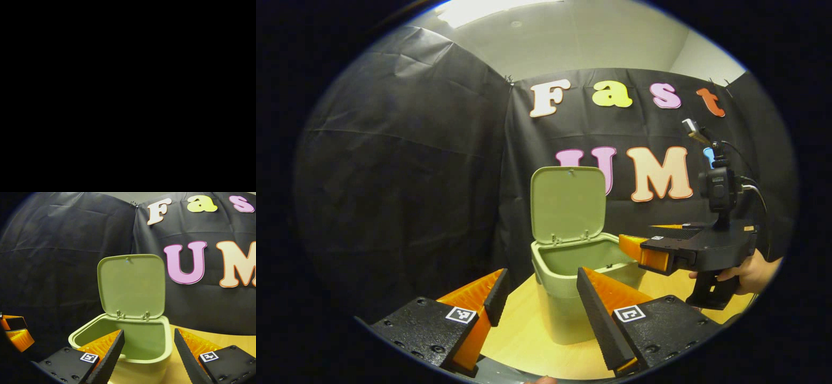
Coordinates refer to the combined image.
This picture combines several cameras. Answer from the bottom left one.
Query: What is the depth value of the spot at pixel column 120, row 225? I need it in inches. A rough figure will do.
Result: About 38 inches.
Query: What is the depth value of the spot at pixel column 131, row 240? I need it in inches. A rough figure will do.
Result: About 42 inches.
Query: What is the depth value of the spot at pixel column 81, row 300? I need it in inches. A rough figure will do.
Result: About 37 inches.
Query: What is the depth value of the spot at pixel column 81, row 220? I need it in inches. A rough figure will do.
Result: About 31 inches.
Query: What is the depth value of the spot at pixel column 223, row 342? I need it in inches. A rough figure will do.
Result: About 13 inches.
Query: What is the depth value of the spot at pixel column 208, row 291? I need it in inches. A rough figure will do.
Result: About 20 inches.
